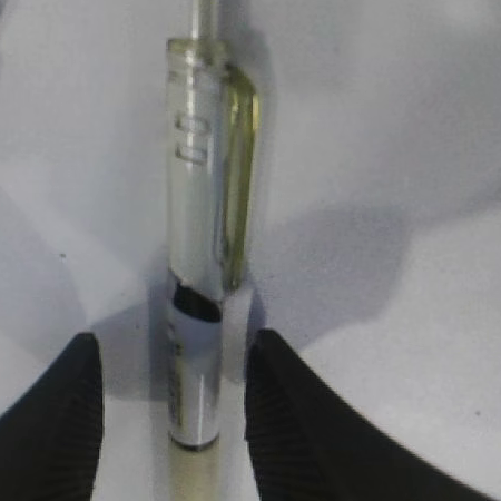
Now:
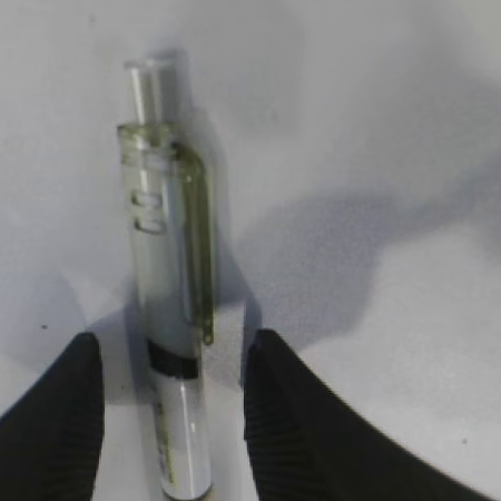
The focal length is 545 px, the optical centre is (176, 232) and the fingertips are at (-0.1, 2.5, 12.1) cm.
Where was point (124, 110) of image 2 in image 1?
[176, 23]
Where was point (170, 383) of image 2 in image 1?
[190, 326]
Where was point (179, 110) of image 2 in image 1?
[236, 29]
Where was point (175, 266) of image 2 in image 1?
[212, 202]
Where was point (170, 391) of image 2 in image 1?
[189, 334]
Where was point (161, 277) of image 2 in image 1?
[197, 211]
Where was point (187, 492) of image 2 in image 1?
[194, 438]
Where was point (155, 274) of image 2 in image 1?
[190, 207]
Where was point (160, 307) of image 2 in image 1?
[192, 245]
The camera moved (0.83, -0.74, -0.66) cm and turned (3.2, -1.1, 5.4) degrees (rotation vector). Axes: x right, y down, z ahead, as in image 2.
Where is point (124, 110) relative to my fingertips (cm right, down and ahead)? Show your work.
Same point in image 1: (176, 23)
Lens distortion: small
Corrected for the turn = (176, 23) rotated by (-3.2, 1.1, -5.4) degrees = (168, 58)
Shift in y = 58 − 110 = -52 px
Pixels from centre = 58 − 232 = -174 px
Depth = (focal length × move down − pixels from centre × move ahead) ÷ shift = (545 × (-0.74) − (-174) × (-0.66)) ÷ (-52) = (-403.3 − 114.84) ÷ (-52) = -518.14 ÷ (-52) = 10.0 cm
Right of the camera = (x − centre x) × depth ÷ focal length = (124 − 176) × 10.0 ÷ 545 = -1.0 cm
Down from the camera = (y − centre y) × depth ÷ focal length = (110 − 232) × 10.0 ÷ 545 = -2.2 cm
From the fingertips = (right, down, depth) − fingertips = (-1.0, -2.2, 10.0) − (-0.1, 2.5, 12.1) = (-0.9, -4.7, -2.1) cm
Between the fingers? no
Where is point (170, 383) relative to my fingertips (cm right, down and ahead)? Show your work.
Same point in image 1: (190, 326)
Lens distortion: small
Corrected for the turn = (190, 326) rotated by (-3.2, 1.1, -5.4) degrees = (211, 355)
Shift in x = 211 − 170 = 41 px
Pixels from centre = 211 − 176 = 35 px
Depth = (focal length × move right − pixels from centre × move ahead) ÷ shift = (545 × 0.83 − 35 × (-0.66)) ÷ 41 = (452.35 − (-23.1)) ÷ 41 = 475.45 ÷ 41 = 11.6 cm
Right of the camera = (x − centre x) × depth ÷ focal length = (170 − 176) × 11.6 ÷ 545 = -0.1 cm
Down from the camera = (y − centre y) × depth ÷ focal length = (383 − 232) × 11.6 ÷ 545 = 3.2 cm
From the fingertips = (right, down, depth) − fingertips = (-0.1, 3.2, 11.6) − (-0.1, 2.5, 12.1) = (0.0, 0.7, -0.5) cm
Between the fingers? yes
